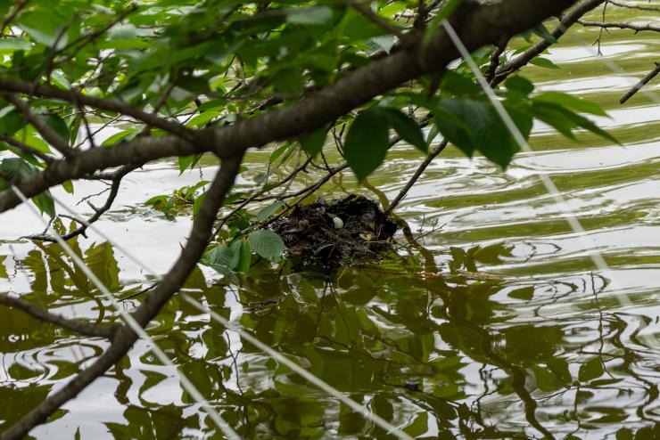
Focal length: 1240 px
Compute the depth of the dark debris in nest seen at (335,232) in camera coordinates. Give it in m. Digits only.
3.603
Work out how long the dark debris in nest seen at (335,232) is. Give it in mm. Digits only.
361
